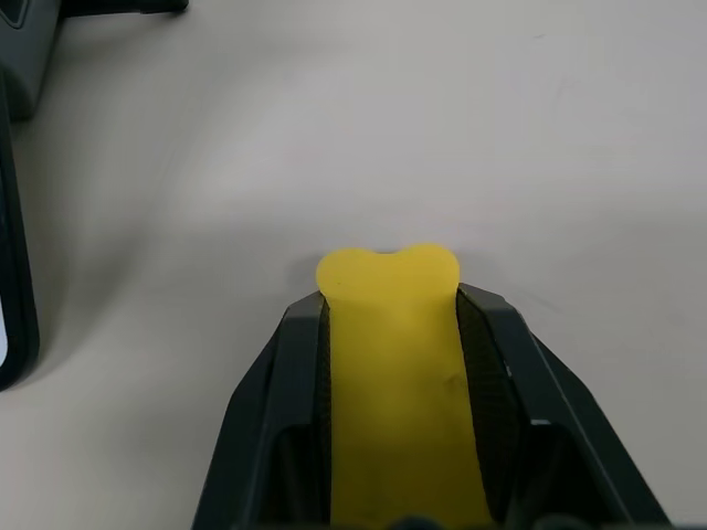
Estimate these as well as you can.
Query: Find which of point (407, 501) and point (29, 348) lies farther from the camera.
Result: Point (29, 348) is farther.
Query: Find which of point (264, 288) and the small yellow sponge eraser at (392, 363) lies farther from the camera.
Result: Point (264, 288) is farther.
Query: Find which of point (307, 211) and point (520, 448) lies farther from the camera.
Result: Point (307, 211) is farther.
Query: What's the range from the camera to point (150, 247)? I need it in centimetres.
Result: That's 11.5 cm.
